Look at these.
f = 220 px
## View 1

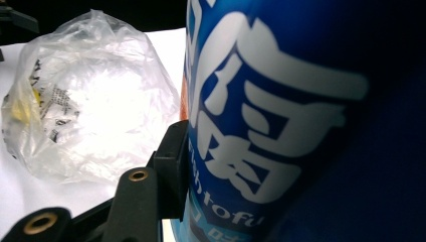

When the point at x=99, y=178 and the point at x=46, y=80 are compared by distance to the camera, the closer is the point at x=99, y=178.
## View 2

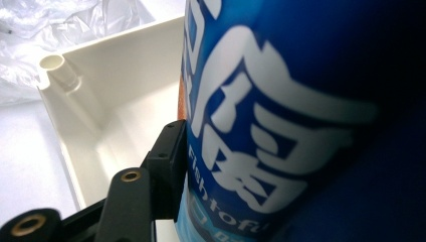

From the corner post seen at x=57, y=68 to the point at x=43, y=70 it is 0.9 centimetres.
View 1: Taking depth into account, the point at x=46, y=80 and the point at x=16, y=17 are 11.7 centimetres apart.
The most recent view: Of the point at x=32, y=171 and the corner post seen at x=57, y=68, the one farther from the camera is the point at x=32, y=171.
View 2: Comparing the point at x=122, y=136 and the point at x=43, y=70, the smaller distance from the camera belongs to the point at x=43, y=70.
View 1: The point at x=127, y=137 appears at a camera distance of 29.3 centimetres.
